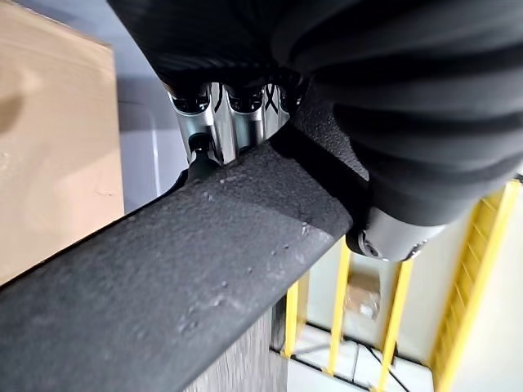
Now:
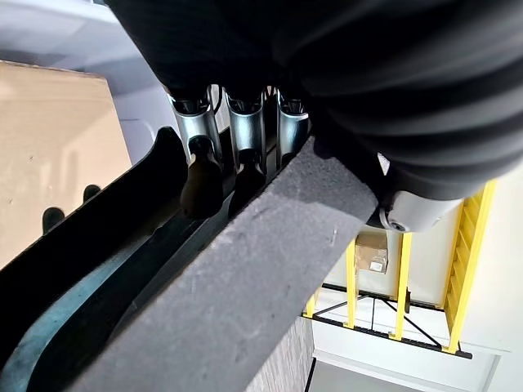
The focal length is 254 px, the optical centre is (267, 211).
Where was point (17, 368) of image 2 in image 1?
out of view
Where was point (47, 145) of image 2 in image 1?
[21, 103]
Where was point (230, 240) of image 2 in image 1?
moved
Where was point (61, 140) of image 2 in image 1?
[40, 101]
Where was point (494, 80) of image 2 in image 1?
on the gripper
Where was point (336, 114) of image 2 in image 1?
on the gripper
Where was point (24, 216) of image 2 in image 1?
out of view
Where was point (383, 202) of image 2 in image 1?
on the gripper
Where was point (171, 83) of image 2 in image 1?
on the gripper
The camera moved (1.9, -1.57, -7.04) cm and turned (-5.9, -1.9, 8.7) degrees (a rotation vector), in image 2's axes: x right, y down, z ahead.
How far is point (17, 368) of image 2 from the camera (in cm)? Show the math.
Same point in image 1: out of view, so can't triangulate
Depth ≈ 8.6 cm
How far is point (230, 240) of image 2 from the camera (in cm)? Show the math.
Same point in image 1: it moved, so can't triangulate
Depth ≈ 7.7 cm
